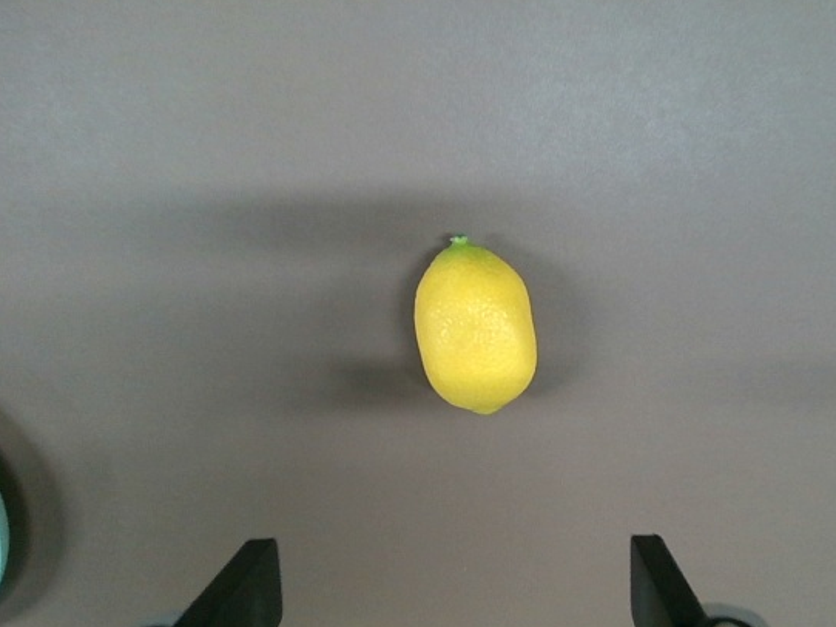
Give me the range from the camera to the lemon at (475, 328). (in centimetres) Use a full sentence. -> From the viewpoint of this photo, the lemon at (475, 328) is 28 centimetres away.
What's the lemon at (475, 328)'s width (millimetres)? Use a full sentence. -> From the image, the width of the lemon at (475, 328) is estimated at 58 millimetres.
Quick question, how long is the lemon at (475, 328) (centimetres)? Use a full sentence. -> Physically, the lemon at (475, 328) is about 9 centimetres in length.
